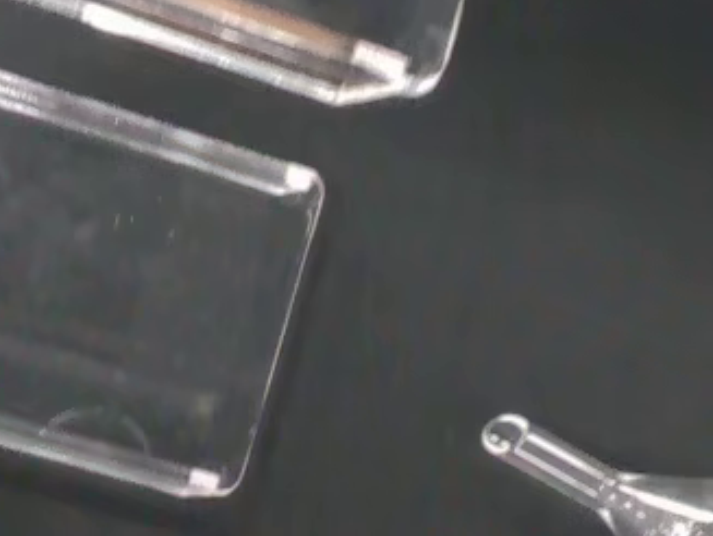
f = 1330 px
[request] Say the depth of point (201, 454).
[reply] 344 mm.
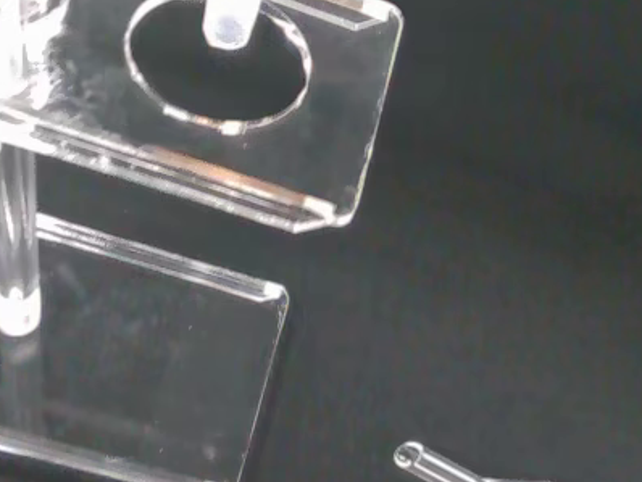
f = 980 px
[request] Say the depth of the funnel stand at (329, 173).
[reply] 240 mm.
